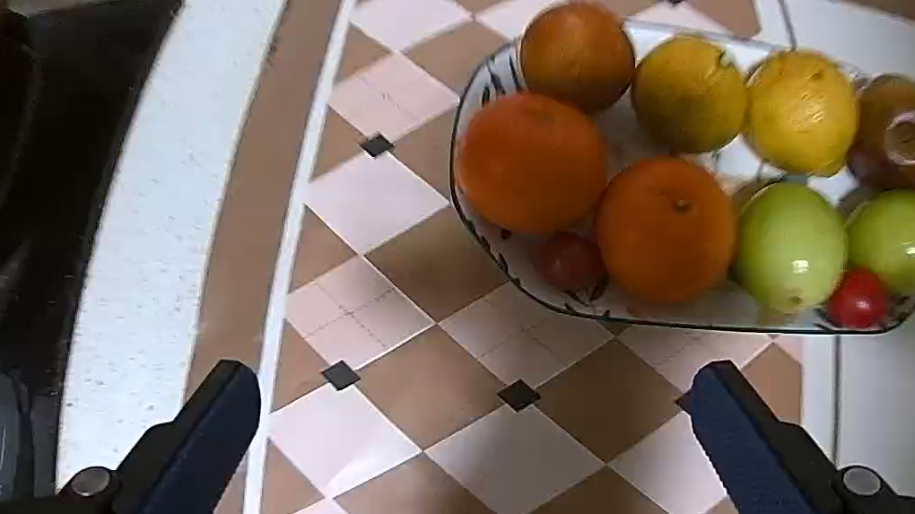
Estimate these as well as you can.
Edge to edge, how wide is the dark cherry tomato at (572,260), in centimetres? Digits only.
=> 2.7
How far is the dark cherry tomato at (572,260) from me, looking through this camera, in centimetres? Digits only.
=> 22.6
